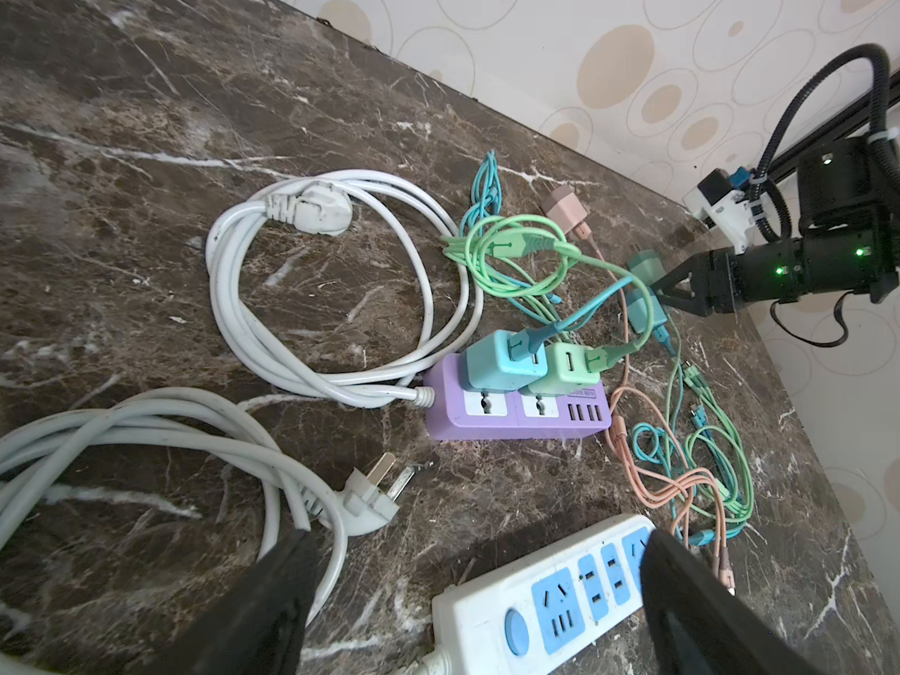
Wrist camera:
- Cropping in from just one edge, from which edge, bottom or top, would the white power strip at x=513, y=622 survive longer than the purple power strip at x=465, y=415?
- top
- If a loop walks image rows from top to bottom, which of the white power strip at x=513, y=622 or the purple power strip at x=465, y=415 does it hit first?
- the purple power strip
